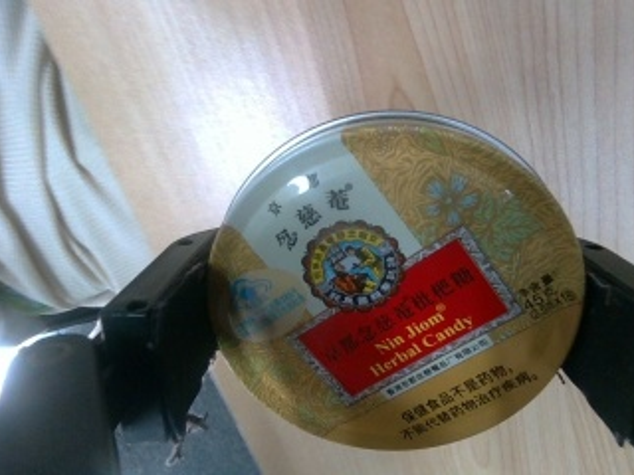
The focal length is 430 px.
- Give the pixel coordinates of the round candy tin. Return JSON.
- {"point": [395, 284]}
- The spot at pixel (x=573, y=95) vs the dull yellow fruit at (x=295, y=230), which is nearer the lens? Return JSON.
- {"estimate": null}
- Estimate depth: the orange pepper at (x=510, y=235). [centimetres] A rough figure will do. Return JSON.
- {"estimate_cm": null}
